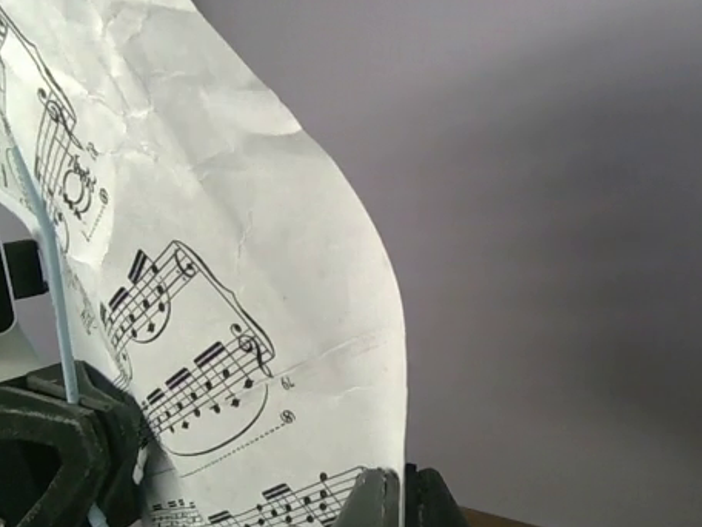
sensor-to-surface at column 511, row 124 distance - 66.1cm
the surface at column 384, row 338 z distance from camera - 10.1cm
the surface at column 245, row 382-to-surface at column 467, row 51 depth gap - 54.9cm
